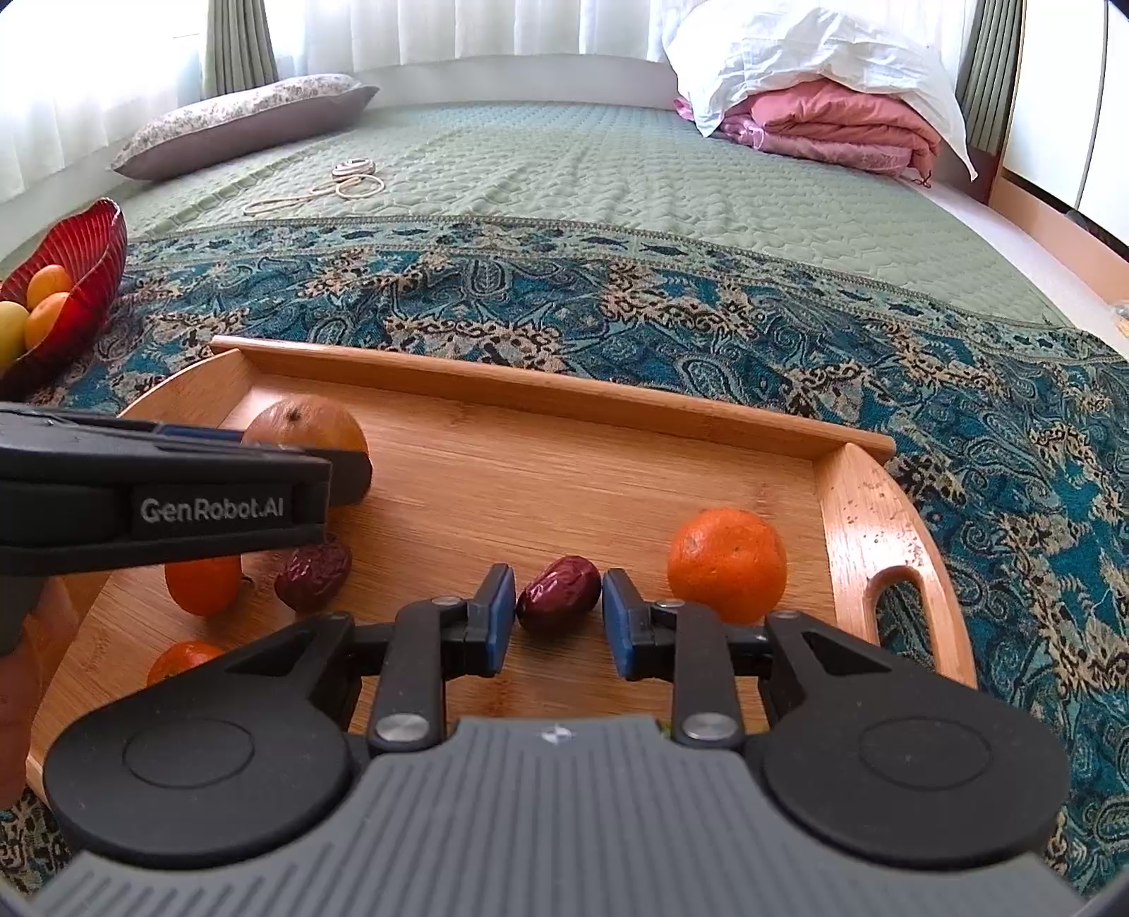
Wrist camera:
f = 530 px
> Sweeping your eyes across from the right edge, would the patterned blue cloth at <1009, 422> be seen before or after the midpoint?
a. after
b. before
b. before
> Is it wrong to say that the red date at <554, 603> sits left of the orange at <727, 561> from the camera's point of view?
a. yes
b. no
b. no
